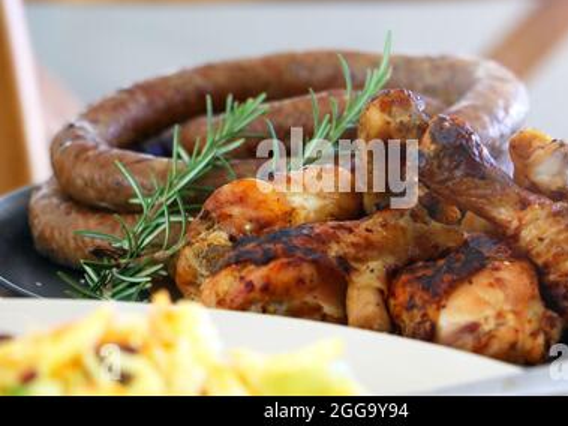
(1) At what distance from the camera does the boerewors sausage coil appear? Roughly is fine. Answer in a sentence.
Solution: The range from the camera to the boerewors sausage coil is 853 millimetres.
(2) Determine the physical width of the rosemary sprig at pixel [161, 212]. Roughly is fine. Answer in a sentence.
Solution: A grasp on the rosemary sprig at pixel [161, 212] requires a jaw opening of about 40 millimetres.
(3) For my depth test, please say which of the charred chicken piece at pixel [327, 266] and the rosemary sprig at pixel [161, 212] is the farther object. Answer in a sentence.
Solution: Between the charred chicken piece at pixel [327, 266] and the rosemary sprig at pixel [161, 212], the more distant from the lens is the rosemary sprig.
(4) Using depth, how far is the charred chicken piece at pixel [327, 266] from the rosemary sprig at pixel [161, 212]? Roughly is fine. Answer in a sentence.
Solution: Between the charred chicken piece at pixel [327, 266] and the rosemary sprig at pixel [161, 212], the distance is 128 millimetres.
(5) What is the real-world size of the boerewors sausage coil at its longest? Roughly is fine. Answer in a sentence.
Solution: Measured along its longest side, the boerewors sausage coil is about 243 millimetres.
